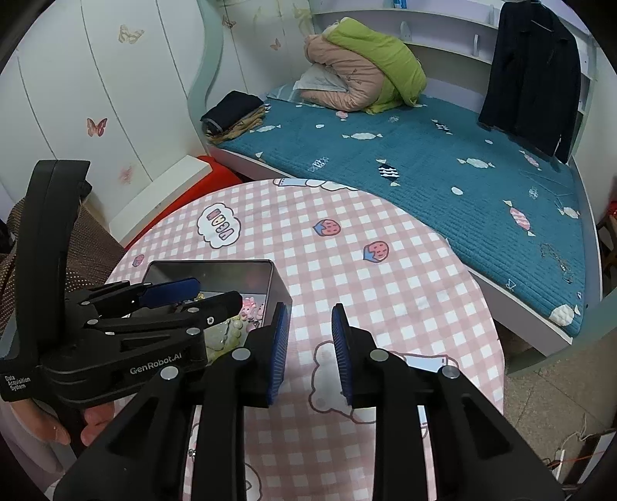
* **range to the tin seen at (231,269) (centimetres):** 20
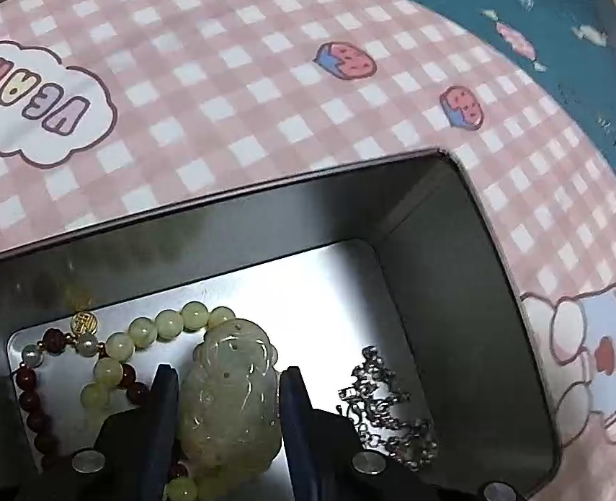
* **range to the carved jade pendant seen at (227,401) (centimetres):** 12
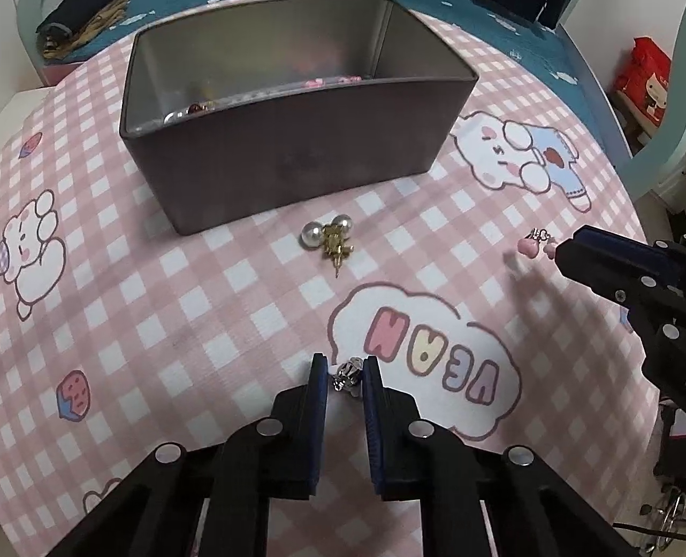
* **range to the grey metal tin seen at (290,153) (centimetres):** 12
